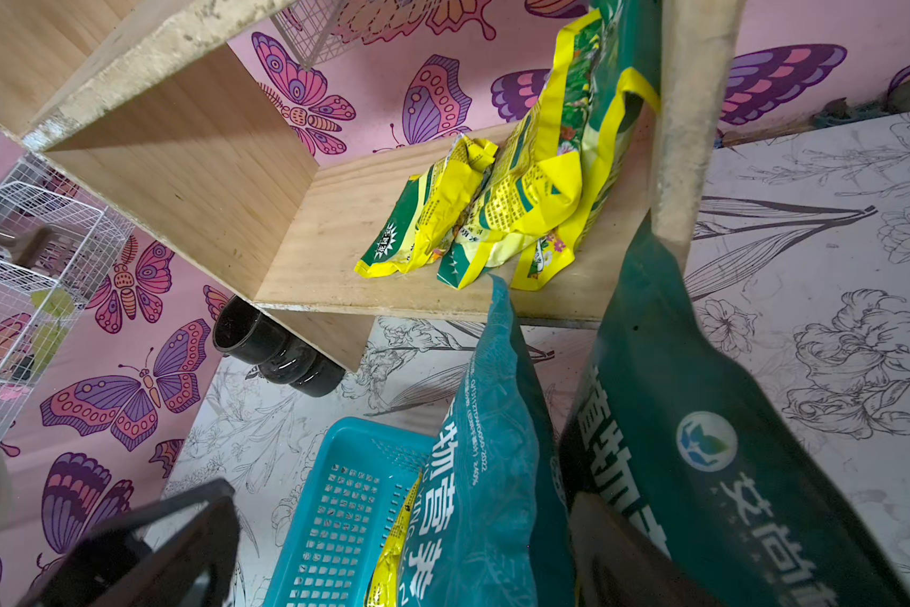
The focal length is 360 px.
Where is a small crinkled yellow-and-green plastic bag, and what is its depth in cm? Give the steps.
Pixel: (417, 234)
Edge pixels: (392, 273), (473, 139)
Apparent span = sqrt((473 - 392)^2 + (273 - 139)^2) = 157 px
Real span: about 11.6 cm
Depth = focal length * real span / apparent span = 360 * 11.6 / 157 = 26.6 cm
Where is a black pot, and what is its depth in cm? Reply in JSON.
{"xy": [250, 338], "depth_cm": 44.6}
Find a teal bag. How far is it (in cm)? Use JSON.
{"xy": [488, 573], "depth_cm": 13.6}
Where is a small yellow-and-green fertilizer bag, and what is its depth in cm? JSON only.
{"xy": [530, 194], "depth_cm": 18.0}
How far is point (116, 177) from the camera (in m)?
0.295
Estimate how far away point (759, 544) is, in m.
0.105
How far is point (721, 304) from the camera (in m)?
0.384
